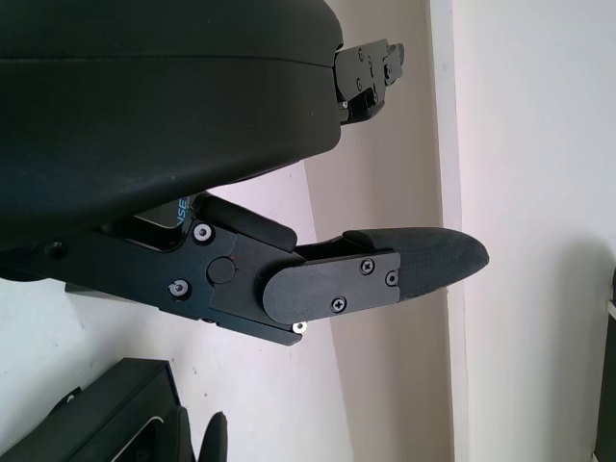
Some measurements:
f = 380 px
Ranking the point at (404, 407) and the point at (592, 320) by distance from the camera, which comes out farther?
That's the point at (404, 407).
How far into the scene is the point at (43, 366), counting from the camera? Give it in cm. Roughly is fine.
19 cm from the camera.
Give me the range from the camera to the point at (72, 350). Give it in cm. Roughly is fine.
The point at (72, 350) sits about 21 cm away.
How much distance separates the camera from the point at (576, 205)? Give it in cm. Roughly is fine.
That's 49 cm.
